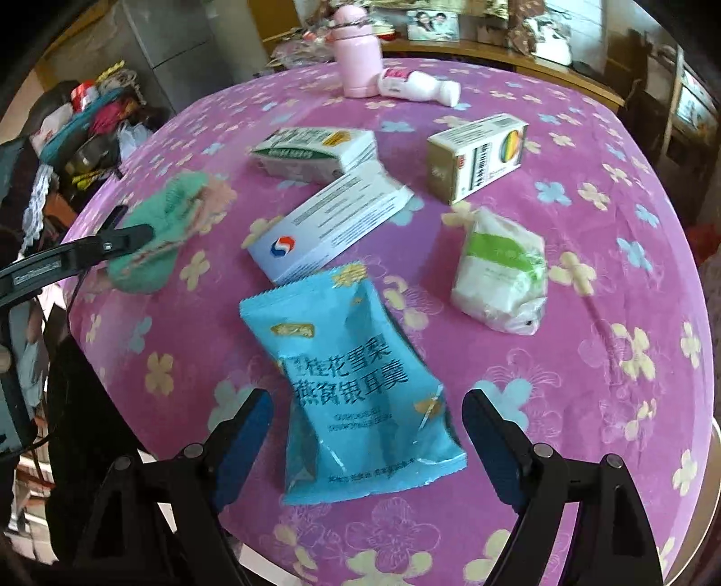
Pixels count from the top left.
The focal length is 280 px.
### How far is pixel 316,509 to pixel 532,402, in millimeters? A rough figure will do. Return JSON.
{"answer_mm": 127}

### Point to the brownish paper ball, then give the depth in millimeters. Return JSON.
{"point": null, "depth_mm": null}

